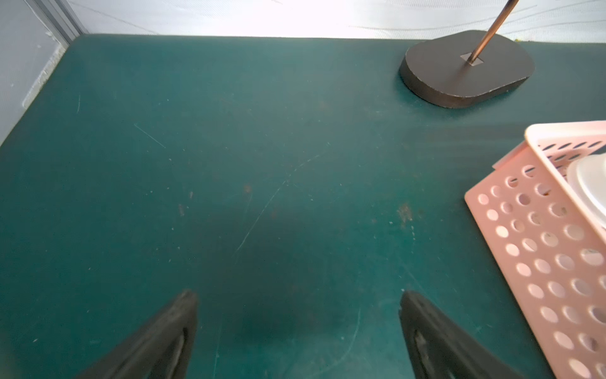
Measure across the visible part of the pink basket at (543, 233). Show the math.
Actual size: about 15.1 cm
Opposite edges: (535, 124), (535, 336)
Size in the image = 336 - 124 = 212 px
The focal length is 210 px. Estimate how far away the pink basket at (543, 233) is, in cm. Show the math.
Depth = focal length * actual size / size in the image = 210 * 15.1 / 212 = 15.0 cm
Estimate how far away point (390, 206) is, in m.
0.21
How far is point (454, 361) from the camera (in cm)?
6.6
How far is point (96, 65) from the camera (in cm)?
29.0
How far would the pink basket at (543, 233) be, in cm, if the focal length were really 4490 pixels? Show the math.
Depth = focal length * actual size / size in the image = 4490 * 15.1 / 212 = 319.8 cm
